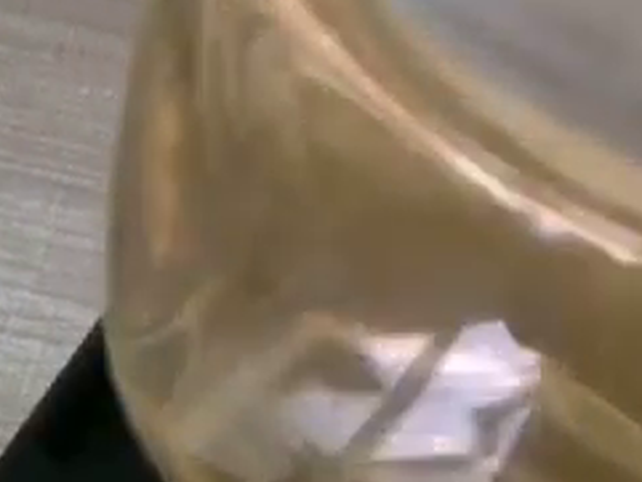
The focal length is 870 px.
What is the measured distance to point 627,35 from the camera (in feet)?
0.656

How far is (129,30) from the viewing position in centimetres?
20.8

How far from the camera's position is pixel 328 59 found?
7.90 inches

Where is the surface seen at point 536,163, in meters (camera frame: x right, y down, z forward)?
(0.047, -0.017, 0.185)

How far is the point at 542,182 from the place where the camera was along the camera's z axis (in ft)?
0.597

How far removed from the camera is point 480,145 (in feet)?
0.615

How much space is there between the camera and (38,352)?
0.597ft

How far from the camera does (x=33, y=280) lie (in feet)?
0.622

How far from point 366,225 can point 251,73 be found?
0.047 metres

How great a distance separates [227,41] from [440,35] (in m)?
0.050

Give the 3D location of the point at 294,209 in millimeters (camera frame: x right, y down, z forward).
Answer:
(-5, -7, 187)

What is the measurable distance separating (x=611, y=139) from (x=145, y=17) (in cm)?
11.1

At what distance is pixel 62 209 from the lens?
0.640 feet

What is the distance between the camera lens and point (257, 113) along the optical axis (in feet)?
0.650

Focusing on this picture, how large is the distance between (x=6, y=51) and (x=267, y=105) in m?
0.065

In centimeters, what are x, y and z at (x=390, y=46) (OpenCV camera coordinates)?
(1.6, -4.5, 20.2)

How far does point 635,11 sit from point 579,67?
0.072ft

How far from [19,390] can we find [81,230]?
3.5 centimetres
